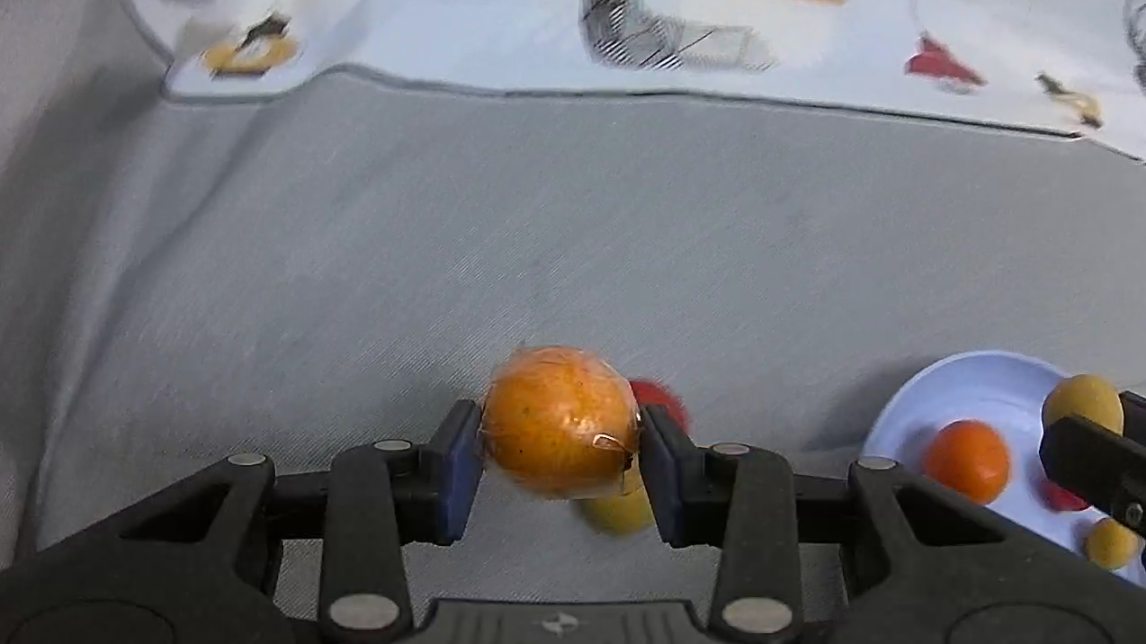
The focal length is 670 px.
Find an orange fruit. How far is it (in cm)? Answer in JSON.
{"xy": [559, 433], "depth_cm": 14.0}
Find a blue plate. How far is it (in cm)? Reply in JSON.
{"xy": [975, 389], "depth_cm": 26.8}
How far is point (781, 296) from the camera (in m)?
0.30
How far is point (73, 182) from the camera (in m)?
0.23
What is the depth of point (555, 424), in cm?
14.1
